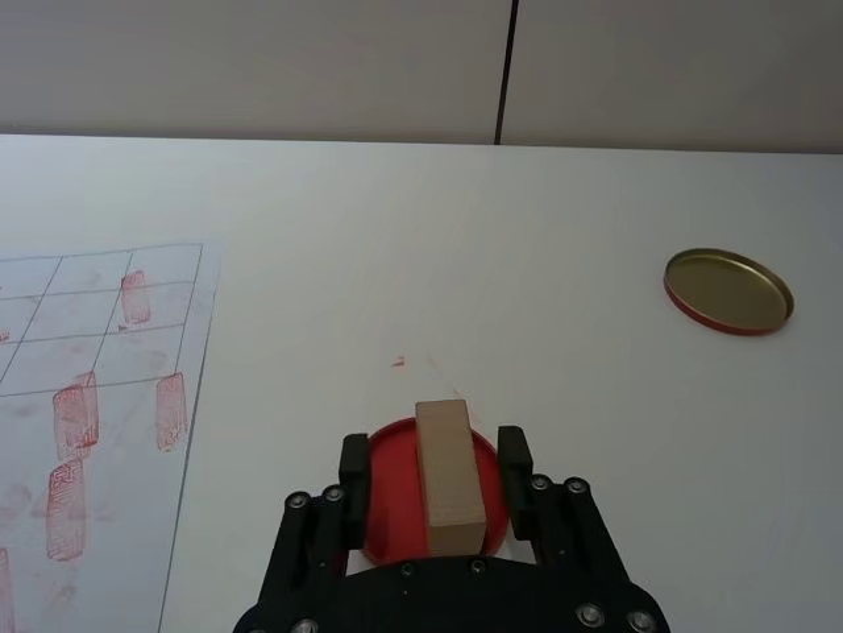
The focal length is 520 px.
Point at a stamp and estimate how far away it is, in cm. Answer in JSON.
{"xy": [447, 474], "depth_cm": 16.0}
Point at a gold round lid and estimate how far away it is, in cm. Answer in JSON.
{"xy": [726, 289], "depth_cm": 28.0}
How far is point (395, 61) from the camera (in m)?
0.339
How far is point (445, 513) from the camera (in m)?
0.155
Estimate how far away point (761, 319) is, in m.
0.268
